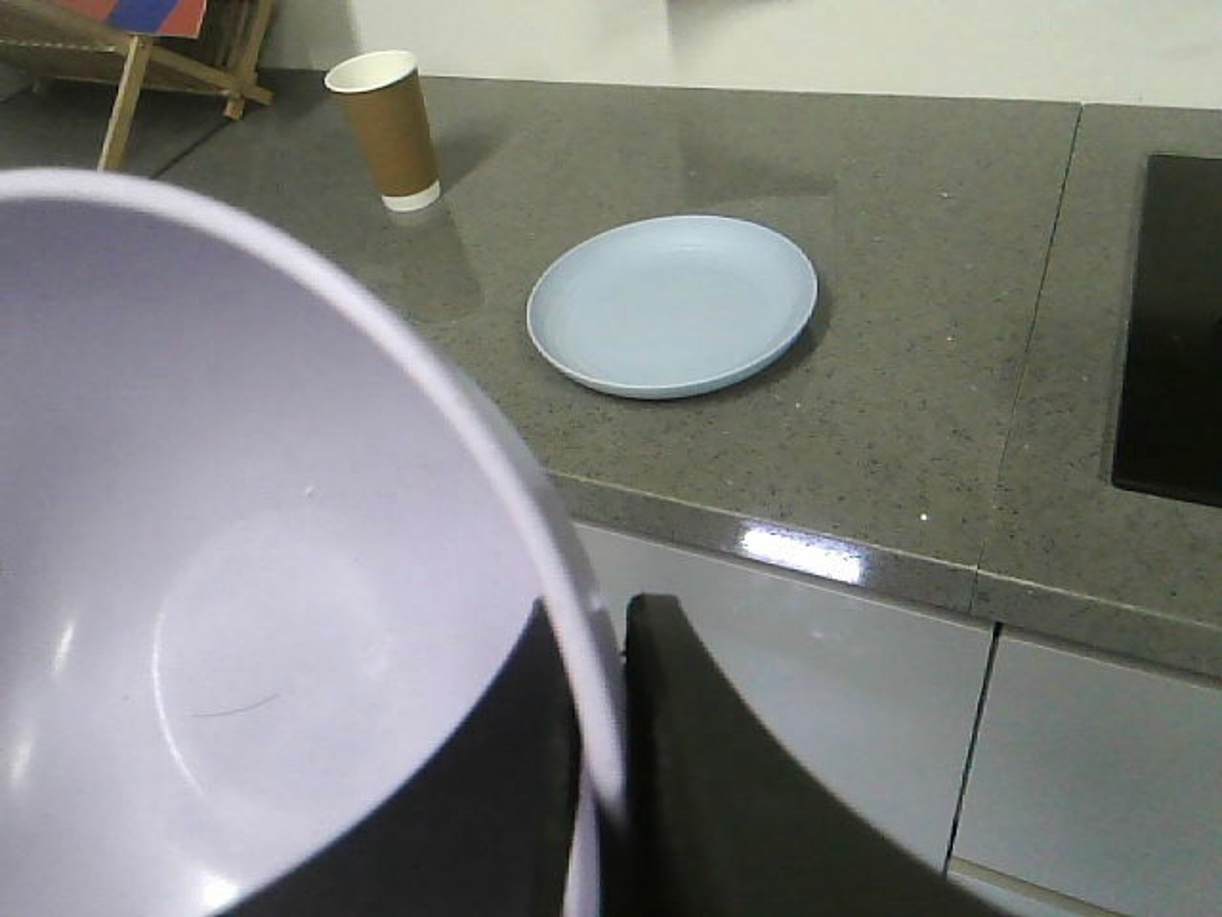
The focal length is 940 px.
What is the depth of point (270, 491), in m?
0.156
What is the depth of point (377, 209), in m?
0.971
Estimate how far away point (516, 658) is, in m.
0.098
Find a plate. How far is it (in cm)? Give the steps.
Position in the image: (669, 306)
Endpoints: (527, 307), (812, 307)
Size in pixels = 812 − 527 = 285 px
Actual size ≈ 22.0 cm
Distance = focal length × actual size ÷ size in pixels = 940 × 22.0 ÷ 285 = 72.6 cm
